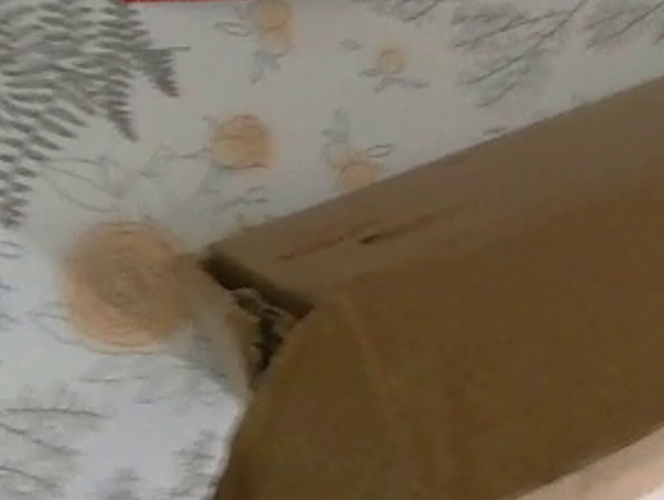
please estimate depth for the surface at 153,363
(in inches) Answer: About 12 in.
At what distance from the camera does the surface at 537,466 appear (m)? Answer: About 0.11 m.
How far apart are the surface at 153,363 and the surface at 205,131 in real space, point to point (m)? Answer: About 0.07 m.
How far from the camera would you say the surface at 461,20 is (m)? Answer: About 0.33 m.
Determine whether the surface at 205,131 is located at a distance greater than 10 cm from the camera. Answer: Yes.
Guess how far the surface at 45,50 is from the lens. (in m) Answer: About 0.31 m.
